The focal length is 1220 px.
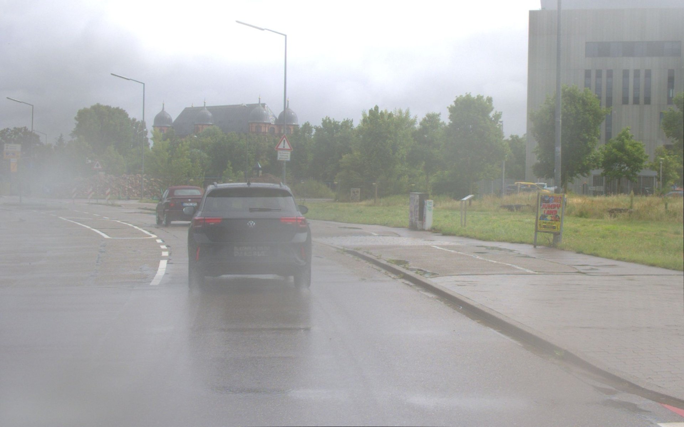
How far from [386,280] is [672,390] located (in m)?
10.3

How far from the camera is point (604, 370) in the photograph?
9.92m

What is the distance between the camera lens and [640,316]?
43.3 feet

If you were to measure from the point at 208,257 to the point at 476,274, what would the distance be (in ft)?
15.9

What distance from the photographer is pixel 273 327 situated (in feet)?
54.2

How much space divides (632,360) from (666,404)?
1806mm

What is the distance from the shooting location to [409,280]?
19492 mm

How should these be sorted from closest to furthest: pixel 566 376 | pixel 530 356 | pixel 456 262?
pixel 566 376
pixel 530 356
pixel 456 262

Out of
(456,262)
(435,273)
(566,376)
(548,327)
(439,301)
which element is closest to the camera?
(566,376)

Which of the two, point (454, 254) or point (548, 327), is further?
point (454, 254)

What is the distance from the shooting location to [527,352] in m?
11.2

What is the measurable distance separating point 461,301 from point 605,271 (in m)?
5.57

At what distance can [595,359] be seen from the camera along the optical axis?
10.3m

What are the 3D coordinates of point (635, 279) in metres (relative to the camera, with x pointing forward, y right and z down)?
(18.16, 4.40, 1.04)

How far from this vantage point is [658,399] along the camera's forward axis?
28.5ft

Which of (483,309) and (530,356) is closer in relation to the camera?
(530,356)

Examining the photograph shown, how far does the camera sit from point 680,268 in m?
20.6

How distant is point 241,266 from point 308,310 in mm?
1099

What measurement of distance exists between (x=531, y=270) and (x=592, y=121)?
139 feet

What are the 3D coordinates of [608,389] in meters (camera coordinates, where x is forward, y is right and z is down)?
(9.23, 2.03, 1.35)

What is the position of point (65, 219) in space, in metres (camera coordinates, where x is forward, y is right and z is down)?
(65.57, -14.76, 0.55)

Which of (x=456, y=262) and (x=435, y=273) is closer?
(x=435, y=273)

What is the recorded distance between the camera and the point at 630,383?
31.0 feet
